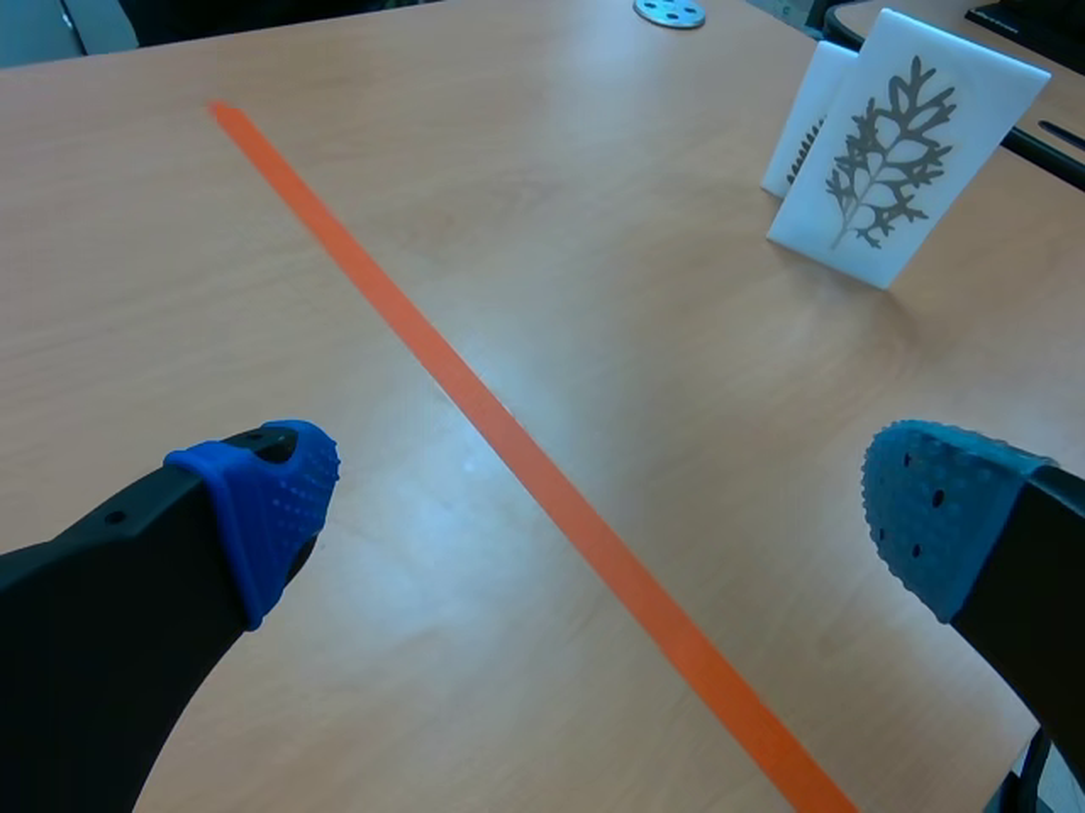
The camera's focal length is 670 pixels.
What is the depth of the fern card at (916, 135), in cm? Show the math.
Actual span: about 14.2 cm
Endpoints: (845, 271), (967, 40)
Span in pixels = sqrt((967 - 845)^2 + (271 - 40)^2) = 261 px
Distance = focal length * actual span / span in pixels = 670 * 14.2 / 261 = 36.5 cm
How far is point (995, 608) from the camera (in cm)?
8.7
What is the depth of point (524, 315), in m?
0.37
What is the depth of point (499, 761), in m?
0.24
